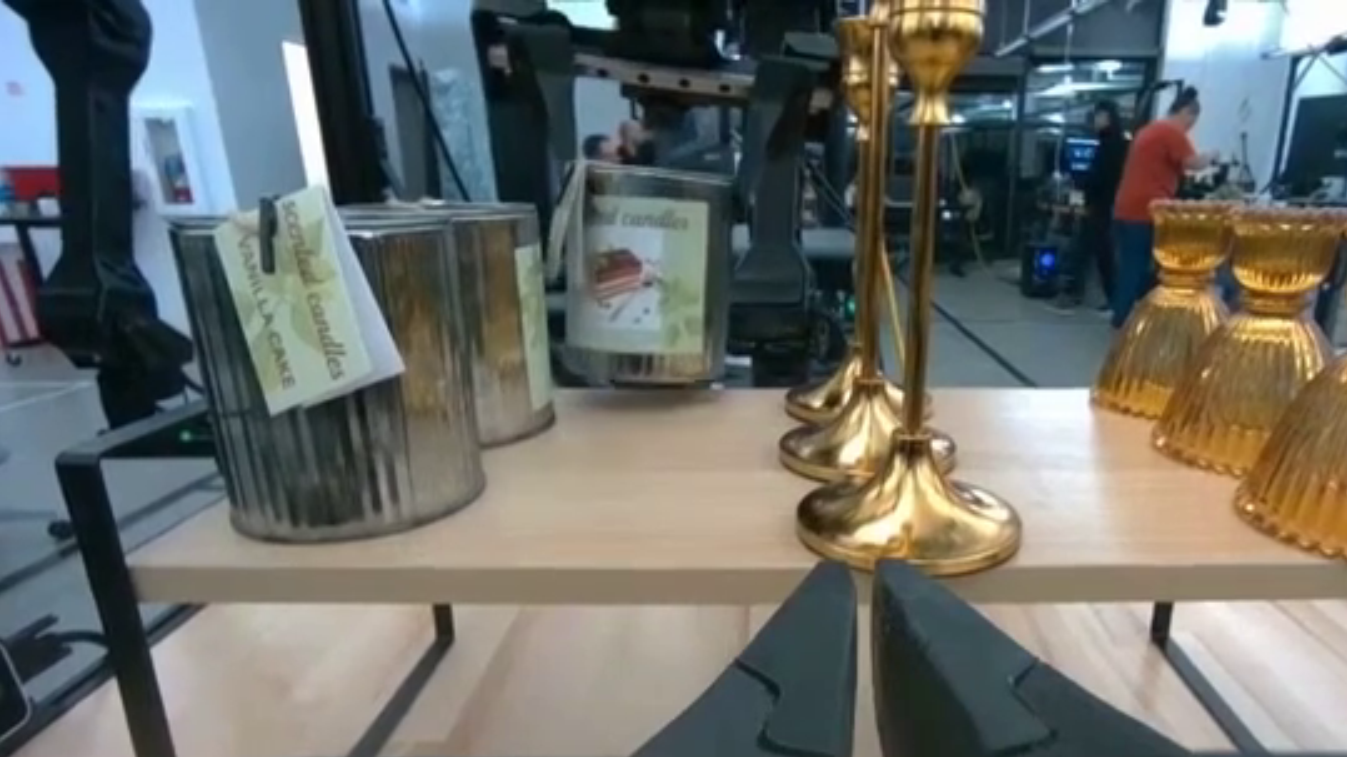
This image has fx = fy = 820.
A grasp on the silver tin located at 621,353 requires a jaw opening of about 0.067 m.
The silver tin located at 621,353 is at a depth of 0.347 m.
